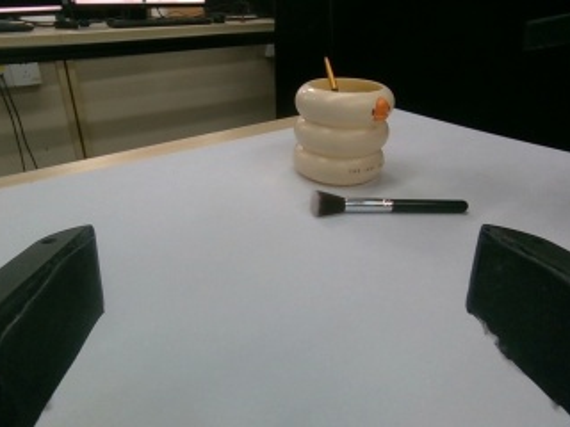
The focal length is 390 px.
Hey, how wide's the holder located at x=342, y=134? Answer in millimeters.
97 millimeters
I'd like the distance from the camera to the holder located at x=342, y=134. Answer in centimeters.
39 centimeters
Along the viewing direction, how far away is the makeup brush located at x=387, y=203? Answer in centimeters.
37 centimeters
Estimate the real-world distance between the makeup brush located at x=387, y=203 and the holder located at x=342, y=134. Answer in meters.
0.08 meters
